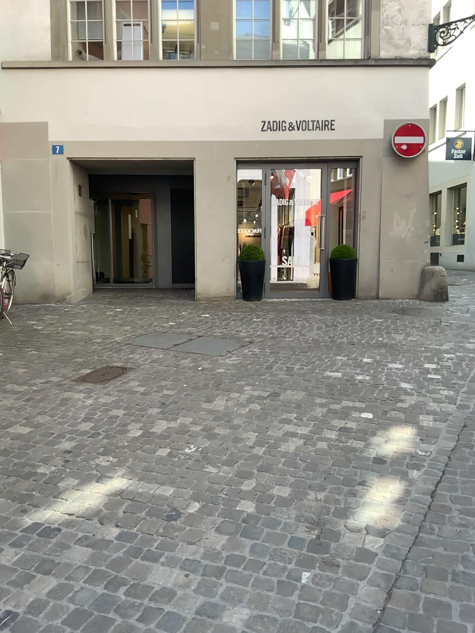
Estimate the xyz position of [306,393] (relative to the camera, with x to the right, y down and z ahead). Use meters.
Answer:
(0.54, 0.62, 4.18)

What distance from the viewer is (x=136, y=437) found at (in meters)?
3.40

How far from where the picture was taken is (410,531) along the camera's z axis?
7.63 feet

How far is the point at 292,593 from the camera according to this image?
6.45 feet

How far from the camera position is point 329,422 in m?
3.57

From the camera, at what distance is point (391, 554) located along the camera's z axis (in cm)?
218

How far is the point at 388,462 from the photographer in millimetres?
2998

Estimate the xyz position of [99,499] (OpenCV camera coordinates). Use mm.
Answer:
(-703, 932, 2652)

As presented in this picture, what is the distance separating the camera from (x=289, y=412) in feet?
12.3

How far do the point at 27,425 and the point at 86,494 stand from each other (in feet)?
3.79

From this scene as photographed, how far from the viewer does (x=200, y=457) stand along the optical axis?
3094mm

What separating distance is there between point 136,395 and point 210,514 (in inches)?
72.4

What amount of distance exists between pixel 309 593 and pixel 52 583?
997mm

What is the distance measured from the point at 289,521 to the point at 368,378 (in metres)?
2.30

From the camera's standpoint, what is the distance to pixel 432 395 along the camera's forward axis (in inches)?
159

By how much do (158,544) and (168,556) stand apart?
99 mm

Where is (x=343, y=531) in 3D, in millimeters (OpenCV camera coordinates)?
(469, 966, 2340)
